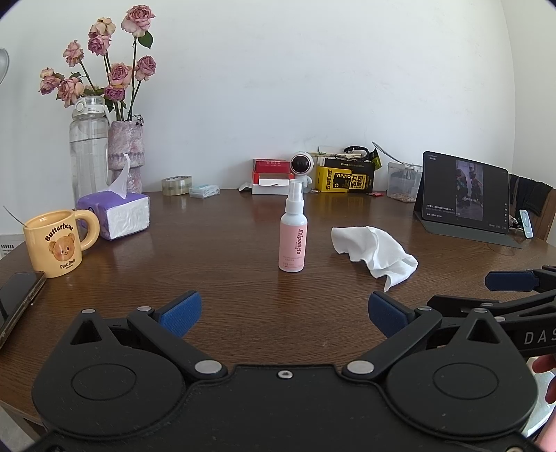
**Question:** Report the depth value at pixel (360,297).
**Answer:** 28.3 cm.

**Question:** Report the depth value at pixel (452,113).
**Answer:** 90.1 cm.

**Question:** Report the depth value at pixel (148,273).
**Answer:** 30.2 cm.

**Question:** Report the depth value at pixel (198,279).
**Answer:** 30.2 cm.

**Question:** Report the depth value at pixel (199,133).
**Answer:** 76.6 cm.

